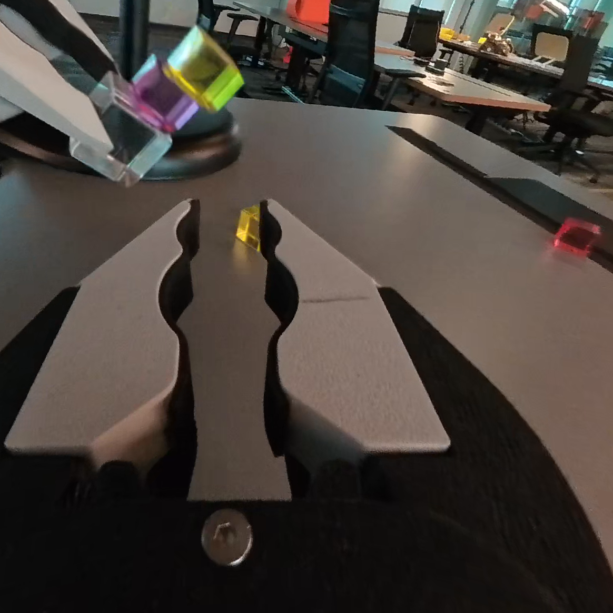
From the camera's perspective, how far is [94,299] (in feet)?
0.28

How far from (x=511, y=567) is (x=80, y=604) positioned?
4.9 centimetres

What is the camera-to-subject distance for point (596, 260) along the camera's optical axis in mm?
444

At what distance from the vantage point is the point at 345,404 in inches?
2.96

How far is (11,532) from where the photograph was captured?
5.3cm

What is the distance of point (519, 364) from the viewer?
0.953 feet

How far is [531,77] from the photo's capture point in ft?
14.98

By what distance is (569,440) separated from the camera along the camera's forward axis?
0.25 metres

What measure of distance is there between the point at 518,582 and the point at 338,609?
0.069ft

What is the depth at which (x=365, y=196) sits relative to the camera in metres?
0.43

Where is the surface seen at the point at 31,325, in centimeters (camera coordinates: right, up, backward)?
(-5.6, -0.4, -7.9)

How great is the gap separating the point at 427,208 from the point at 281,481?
33.9 cm

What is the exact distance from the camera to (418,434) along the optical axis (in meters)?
0.07

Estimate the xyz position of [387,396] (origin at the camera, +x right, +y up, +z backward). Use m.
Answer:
(0.012, -0.014, -0.078)

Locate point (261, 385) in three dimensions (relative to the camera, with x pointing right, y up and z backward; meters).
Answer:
(-0.025, -0.037, -0.219)

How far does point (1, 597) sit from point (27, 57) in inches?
7.22

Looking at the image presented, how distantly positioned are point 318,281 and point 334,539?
5.5 centimetres
